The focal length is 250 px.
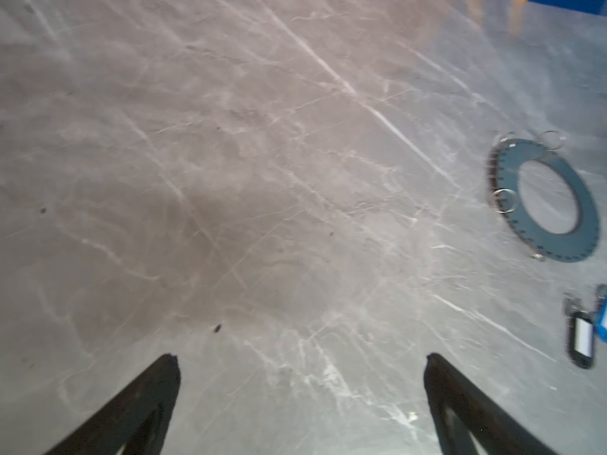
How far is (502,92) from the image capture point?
0.331 meters

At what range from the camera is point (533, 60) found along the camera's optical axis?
0.364 metres

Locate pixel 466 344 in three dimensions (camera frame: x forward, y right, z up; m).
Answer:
(0.222, 0.140, -0.093)

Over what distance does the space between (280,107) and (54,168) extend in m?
0.197

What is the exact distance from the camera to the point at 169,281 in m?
0.194

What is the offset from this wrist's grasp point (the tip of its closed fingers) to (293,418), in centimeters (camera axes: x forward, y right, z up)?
(8.8, -0.6, -7.7)

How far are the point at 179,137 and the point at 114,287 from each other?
0.127 metres

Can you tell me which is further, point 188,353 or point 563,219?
point 563,219

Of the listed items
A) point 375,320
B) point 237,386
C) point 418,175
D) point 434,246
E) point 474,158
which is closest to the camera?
point 237,386

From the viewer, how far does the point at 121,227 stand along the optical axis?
7.81 inches

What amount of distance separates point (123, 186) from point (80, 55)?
0.138 meters

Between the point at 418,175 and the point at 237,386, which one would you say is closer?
the point at 237,386

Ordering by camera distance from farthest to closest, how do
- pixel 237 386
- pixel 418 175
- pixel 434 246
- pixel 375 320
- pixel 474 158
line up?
1. pixel 474 158
2. pixel 418 175
3. pixel 434 246
4. pixel 375 320
5. pixel 237 386

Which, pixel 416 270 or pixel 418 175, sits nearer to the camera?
pixel 416 270

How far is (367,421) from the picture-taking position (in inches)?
7.53

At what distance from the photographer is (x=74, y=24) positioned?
0.800ft

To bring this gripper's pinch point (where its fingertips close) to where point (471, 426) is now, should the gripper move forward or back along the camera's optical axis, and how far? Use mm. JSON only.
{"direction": "back", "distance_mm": 23}

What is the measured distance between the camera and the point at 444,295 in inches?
9.13

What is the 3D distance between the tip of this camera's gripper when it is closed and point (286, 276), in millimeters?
117

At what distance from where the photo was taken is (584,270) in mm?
269

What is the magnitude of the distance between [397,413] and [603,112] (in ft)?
1.570

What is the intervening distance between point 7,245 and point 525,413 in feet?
1.367

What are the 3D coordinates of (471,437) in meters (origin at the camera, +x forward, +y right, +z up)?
(0.079, 0.051, -0.059)

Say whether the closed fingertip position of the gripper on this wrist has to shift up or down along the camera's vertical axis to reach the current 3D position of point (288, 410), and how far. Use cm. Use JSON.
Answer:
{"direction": "down", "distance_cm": 7.2}

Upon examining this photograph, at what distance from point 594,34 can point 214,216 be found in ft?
2.156

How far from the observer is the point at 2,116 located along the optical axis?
206mm

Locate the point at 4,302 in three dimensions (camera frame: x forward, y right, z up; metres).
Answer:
(0.171, -0.201, -0.047)
